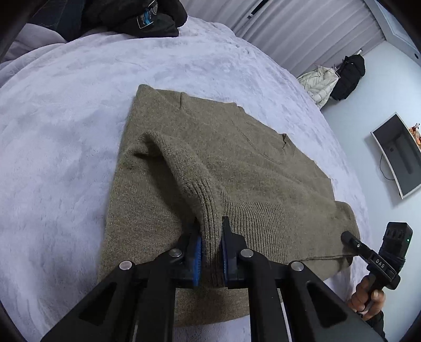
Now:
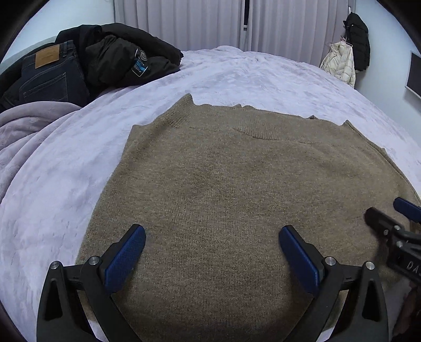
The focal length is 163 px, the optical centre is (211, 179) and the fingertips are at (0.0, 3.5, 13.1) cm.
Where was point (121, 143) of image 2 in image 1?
[120, 106]
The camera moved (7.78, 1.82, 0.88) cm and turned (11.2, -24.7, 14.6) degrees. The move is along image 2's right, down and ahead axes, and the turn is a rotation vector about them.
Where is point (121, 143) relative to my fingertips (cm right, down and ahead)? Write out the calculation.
In image 1: (120, 106)
Lens distortion: noticeable, but triangulation still works here
Without the rotation = (120, 106) rotated by (-11.2, 24.7, -14.6) degrees = (191, 161)
Parallax in x = 191 − 121 = 70 px
Pixels from centre = 191 − 211 = -20 px
Depth = (focal length × move right − pixels from centre × move ahead) ÷ parallax = (163 × 7.78 − (-20) × 0.88) ÷ 70 = (1268.14 − (-17.6)) ÷ 70 = 1285.74 ÷ 70 = 18.4 cm
Right of the camera ≈ -11.6 cm
Down from the camera ≈ -4.6 cm
Offset = (right, down, depth) − fingertips = (-11.6, -4.6, 18.4) − (0.0, 3.5, 13.1) = (-11.6, -8.1, 5.3) cm
Is that point where the fingertips would close? no
